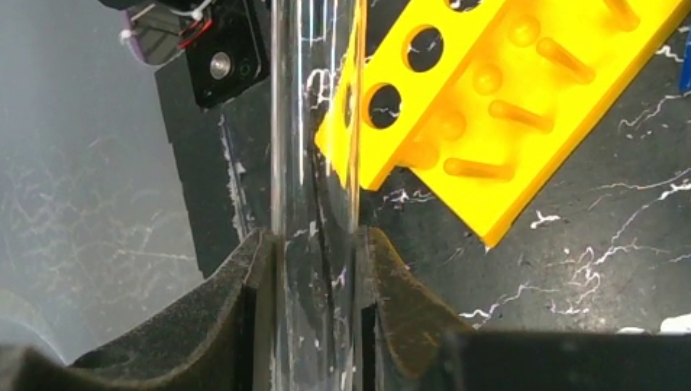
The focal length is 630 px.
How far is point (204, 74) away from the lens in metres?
0.479

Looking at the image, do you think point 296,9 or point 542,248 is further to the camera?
point 542,248

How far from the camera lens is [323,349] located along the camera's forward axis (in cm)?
12.9

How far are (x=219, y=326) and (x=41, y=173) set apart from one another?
598 mm

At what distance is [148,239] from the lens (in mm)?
516

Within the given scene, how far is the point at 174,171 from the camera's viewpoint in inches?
19.72

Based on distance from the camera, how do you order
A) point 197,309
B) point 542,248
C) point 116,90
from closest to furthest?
point 197,309 < point 542,248 < point 116,90

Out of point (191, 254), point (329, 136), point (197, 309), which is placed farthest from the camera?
point (191, 254)

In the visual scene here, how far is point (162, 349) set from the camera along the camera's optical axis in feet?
0.249

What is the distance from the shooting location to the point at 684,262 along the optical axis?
0.297 meters

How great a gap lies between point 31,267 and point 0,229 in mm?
71

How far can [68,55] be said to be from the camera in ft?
1.946

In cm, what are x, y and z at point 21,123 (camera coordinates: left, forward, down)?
(33.1, 63.7, -7.3)

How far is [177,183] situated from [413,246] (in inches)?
8.48

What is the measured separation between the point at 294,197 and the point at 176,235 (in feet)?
1.301

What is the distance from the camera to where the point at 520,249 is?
34.2 centimetres

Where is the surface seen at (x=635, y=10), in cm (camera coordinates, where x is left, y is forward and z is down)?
(-14.0, 29.8, -8.9)

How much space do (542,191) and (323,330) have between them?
23.6 cm

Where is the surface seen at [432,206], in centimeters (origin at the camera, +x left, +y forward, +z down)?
(-5.1, 37.2, 0.6)

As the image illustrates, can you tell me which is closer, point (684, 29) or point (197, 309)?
point (197, 309)

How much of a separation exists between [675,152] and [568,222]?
0.202ft

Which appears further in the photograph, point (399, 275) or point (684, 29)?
point (684, 29)

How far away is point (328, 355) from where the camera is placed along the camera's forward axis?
0.130 metres
